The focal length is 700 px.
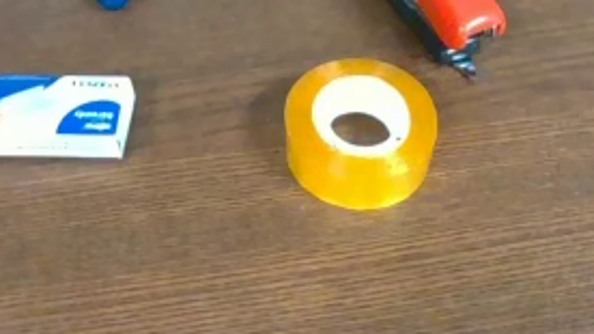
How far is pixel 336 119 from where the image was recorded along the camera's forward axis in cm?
26.7

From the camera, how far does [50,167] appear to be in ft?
0.84

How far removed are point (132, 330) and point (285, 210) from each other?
6.5 centimetres

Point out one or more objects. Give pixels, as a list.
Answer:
- roll [360,134]

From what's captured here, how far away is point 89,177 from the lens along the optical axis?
25.3cm

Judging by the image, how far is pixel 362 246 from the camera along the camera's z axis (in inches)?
9.24

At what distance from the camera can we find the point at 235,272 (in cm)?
23.0

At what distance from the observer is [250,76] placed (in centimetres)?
28.3

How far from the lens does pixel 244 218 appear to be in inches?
9.53

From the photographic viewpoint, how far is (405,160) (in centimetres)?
23.5

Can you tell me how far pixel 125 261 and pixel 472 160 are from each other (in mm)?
128

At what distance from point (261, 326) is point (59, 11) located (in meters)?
0.17

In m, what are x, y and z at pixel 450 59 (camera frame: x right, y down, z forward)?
(0.063, -0.043, 0.281)

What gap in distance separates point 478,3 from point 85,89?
0.15 meters

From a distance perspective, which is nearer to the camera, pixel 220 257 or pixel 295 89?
pixel 220 257

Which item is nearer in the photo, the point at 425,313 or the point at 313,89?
the point at 425,313

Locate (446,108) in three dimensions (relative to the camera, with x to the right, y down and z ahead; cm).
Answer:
(5.9, -2.3, 27.2)
